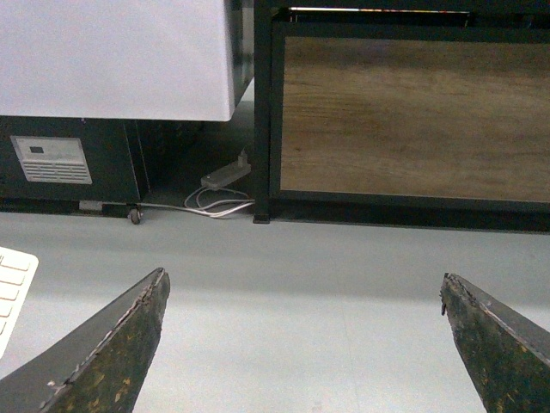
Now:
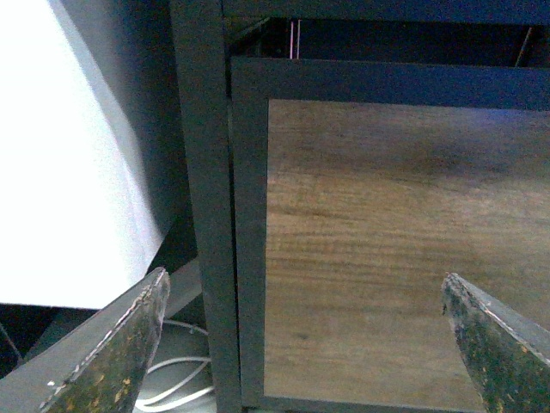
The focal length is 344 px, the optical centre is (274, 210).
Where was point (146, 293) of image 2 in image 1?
on the gripper
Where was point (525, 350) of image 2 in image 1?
on the gripper
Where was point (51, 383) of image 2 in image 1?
on the gripper
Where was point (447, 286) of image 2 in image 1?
on the gripper
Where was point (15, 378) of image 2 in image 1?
on the gripper
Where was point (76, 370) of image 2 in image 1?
on the gripper
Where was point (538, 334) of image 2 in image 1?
on the gripper
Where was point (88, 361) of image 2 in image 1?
on the gripper
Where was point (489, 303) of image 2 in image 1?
on the gripper
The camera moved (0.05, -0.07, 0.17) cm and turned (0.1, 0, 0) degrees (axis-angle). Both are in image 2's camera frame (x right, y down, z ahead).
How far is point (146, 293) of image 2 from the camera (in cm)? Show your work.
In image 1: it moves with the camera, so can't triangulate
Estimated depth ≈ 8.4 cm
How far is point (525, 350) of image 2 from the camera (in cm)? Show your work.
In image 1: it moves with the camera, so can't triangulate
Estimated depth ≈ 7.0 cm
